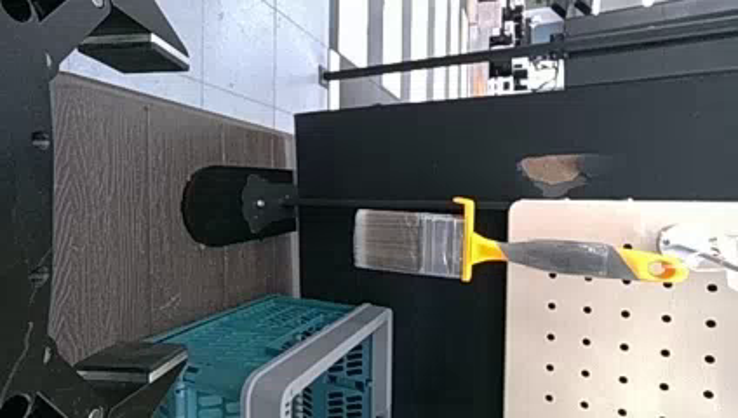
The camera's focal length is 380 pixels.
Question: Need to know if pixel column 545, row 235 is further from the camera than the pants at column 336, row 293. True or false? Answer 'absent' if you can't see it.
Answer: absent

Question: Report the depth value at pixel column 470, row 126. Tell me briefly.
Answer: Looks like 40.8 centimetres.

Question: Estimate how far from the lens pixel column 442, row 103 is. Tell me briefly.
Answer: It's 42.1 centimetres away.

Question: Is pixel column 507, row 101 nearer to the camera than the yellow-handled paint brush at column 451, row 248, or the other way round? Use a full sentence. Answer 'absent' if you can't see it.
Answer: The yellow-handled paint brush at column 451, row 248 is the nearer one.

Question: Check whether the camera can see a teal basket. True or false?
Answer: true

